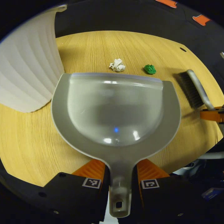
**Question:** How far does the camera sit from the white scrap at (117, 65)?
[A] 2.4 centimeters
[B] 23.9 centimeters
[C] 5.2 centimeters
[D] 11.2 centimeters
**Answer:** B

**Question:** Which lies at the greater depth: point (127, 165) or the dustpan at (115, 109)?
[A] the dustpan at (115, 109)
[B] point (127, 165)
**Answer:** A

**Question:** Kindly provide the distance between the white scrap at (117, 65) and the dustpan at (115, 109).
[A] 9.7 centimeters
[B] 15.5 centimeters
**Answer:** B

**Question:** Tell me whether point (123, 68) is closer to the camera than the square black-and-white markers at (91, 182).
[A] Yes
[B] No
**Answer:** B

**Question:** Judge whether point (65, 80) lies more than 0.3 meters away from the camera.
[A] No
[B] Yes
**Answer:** A

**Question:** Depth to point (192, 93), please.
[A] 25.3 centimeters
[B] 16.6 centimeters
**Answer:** A

